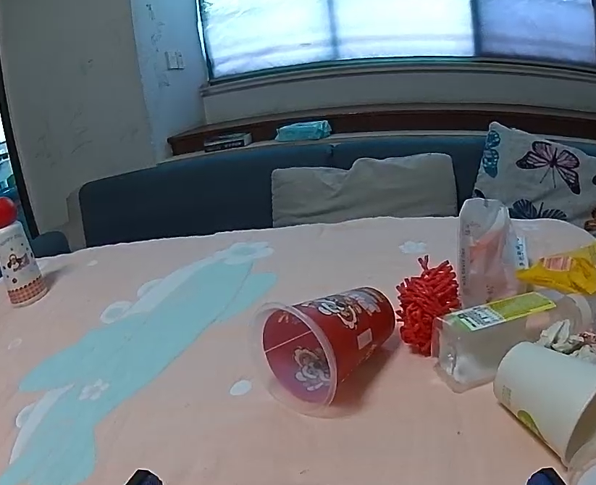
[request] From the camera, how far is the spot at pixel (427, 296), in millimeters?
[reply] It's about 369 millimeters away.
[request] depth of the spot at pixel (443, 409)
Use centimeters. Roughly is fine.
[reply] Somewhere near 31 centimeters.
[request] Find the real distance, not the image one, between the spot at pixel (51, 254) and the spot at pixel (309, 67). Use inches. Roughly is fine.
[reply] I get 57 inches.
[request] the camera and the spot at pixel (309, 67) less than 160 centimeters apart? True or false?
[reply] False
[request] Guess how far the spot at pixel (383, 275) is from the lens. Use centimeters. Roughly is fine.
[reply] 55 centimeters or so.
